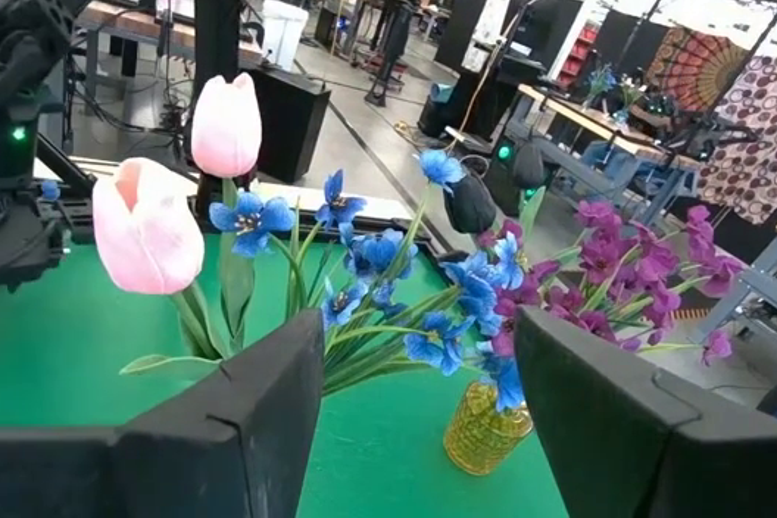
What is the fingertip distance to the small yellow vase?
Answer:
15.9 inches
